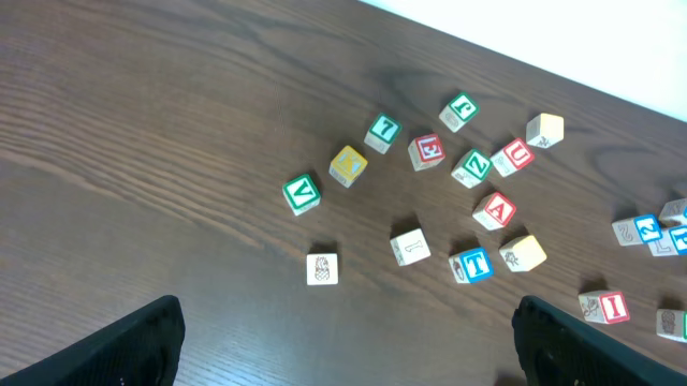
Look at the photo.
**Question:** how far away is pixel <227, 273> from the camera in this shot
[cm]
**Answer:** Roughly 36.6 cm

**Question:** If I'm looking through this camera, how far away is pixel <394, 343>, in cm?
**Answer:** Roughly 36.8 cm

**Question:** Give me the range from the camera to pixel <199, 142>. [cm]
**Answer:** Roughly 39.8 cm

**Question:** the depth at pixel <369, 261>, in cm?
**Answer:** Roughly 38.6 cm

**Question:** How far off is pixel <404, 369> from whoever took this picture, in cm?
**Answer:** Roughly 36.3 cm

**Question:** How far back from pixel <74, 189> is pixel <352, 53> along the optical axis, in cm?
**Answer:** Roughly 8.0 cm

